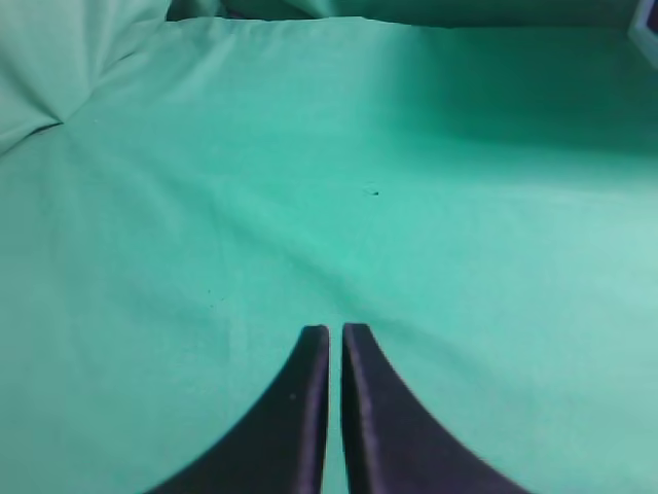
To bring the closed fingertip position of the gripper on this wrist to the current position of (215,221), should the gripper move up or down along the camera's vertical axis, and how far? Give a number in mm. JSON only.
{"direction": "up", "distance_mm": 38}

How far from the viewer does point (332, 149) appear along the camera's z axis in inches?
17.19

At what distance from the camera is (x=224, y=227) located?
0.355 meters

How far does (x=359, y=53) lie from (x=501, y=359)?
440 millimetres

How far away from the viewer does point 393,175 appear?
1.328 ft

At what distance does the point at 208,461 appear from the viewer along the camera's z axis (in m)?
0.067

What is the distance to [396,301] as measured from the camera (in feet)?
0.985

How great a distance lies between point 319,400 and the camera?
84 millimetres

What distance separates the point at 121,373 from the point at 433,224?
0.711 feet

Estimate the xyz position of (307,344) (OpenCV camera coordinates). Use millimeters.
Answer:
(-4, 24, 104)

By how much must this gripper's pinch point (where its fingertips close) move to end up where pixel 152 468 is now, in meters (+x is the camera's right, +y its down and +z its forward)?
(-0.081, 0.075, 0.108)

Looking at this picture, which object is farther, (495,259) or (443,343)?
(495,259)

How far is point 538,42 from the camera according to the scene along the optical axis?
62.1cm

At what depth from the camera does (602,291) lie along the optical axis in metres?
0.304

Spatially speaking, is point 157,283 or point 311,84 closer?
point 157,283

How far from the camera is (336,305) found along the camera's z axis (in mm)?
299

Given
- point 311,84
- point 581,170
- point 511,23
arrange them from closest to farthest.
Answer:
point 581,170 < point 311,84 < point 511,23

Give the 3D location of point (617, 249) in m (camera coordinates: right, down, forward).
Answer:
(0.188, 0.013, 0.332)

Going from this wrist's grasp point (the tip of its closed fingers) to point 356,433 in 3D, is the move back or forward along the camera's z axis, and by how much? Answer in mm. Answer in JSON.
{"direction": "back", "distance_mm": 43}

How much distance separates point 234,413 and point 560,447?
15.2cm

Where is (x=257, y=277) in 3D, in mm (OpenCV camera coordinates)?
(-45, 30, 318)

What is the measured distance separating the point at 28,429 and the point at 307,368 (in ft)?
0.712

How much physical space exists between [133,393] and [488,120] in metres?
0.375

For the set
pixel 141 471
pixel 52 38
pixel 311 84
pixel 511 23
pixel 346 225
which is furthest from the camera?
pixel 511 23

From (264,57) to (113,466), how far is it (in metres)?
0.482

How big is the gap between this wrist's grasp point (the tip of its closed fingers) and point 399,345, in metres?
0.163

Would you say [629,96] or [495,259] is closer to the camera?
[495,259]
